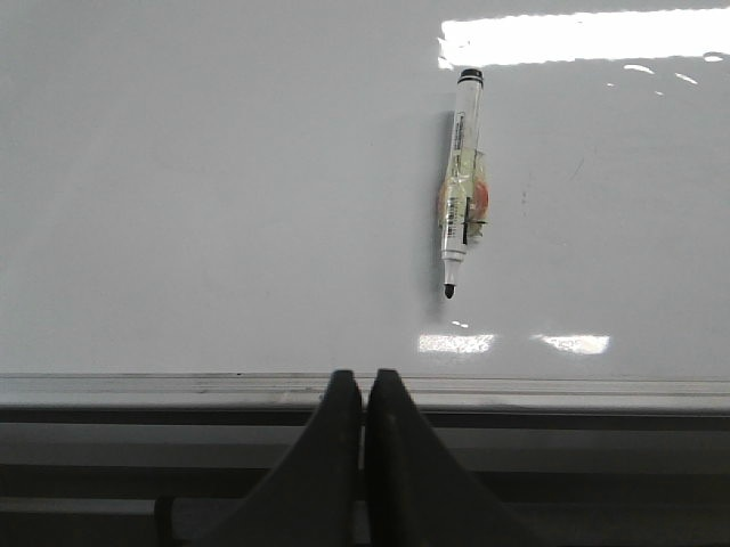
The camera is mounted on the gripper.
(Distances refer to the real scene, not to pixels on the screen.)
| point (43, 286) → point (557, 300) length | 30.3 centimeters |
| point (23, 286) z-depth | 33.9 centimeters |
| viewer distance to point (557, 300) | 32.9 centimeters |
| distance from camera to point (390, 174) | 34.9 centimeters |
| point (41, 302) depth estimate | 33.6 centimeters |
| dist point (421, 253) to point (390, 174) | 5.3 centimeters |
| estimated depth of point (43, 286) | 33.8 centimeters |
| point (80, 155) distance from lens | 35.7 centimeters |
